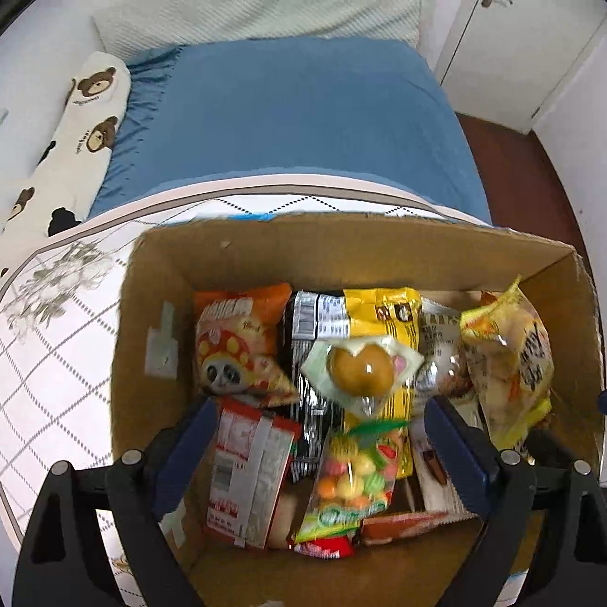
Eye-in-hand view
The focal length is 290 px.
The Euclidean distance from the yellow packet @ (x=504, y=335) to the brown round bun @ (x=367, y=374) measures 99 millimetres.
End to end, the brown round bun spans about 43 millimetres.
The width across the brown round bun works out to 29 millimetres.
